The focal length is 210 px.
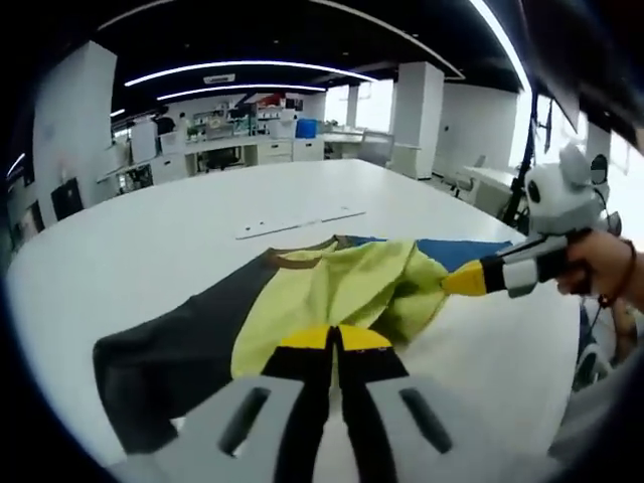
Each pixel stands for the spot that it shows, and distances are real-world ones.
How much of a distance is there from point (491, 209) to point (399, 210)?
2082mm

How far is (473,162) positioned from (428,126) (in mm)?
1359

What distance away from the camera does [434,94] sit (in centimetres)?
334.5

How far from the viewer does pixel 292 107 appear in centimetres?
448.0

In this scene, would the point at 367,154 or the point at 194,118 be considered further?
the point at 194,118

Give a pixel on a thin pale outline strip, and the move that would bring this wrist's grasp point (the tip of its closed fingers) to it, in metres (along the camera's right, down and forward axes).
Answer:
[300, 223], offset (-0.062, -0.076, 0.309)

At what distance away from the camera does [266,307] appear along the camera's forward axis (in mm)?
235

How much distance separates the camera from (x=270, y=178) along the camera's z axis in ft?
2.339

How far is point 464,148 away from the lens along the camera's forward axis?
390.2 cm

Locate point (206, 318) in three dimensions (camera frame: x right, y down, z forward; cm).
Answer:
(-14.8, 9.7, 20.7)

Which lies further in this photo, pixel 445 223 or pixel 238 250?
pixel 445 223

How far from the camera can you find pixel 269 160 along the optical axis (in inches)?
84.92

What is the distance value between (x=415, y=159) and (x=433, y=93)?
5.363 feet

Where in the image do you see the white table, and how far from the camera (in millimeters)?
[151, 231], 360 millimeters

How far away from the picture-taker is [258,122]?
4966mm

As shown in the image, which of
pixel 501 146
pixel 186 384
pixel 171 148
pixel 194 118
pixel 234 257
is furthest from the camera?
pixel 194 118

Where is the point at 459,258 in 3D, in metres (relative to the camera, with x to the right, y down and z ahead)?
(0.247, 0.042, 0.357)

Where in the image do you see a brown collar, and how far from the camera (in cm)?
(302,258), 32.3 cm

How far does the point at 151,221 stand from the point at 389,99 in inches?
233.57

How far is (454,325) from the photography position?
225 mm
